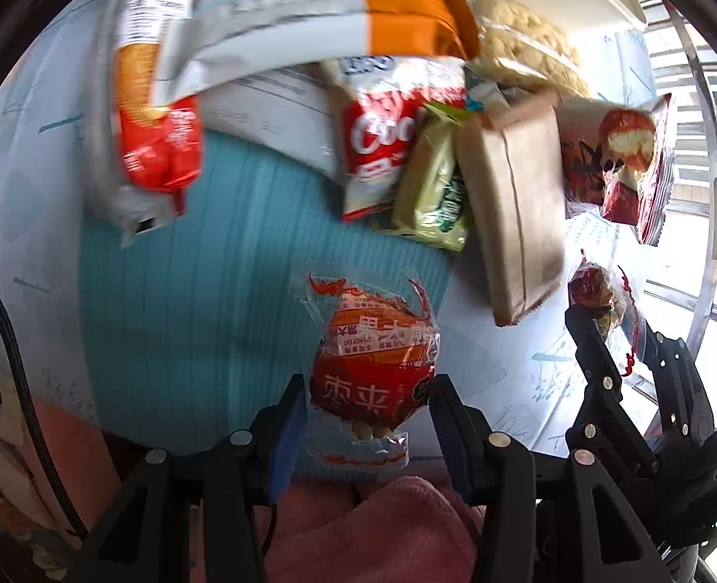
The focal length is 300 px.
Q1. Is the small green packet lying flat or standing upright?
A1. Lying flat

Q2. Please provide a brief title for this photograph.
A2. Gripper Among Packaged Snacks

Q3. Which is closer to the camera if you compare the spot at (231, 139) and the spot at (487, 300)?
A3. spot at (231, 139)

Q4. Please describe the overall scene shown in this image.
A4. A black gripper is positioned over a table with a pale patterned covering and a blue-green mat. A red package in clear wrapping is between its jaws, and various other packets are gathered towards the top of the view. Pink fabric is visible along the lower edge.

Q5. How far does the green pack located at (436, 196) lie from the point of view of this shot, in centimeters? Digits only.
A5. 10.1

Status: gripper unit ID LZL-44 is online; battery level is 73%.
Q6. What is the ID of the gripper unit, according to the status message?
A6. The gripper unit ID is LZL-44.

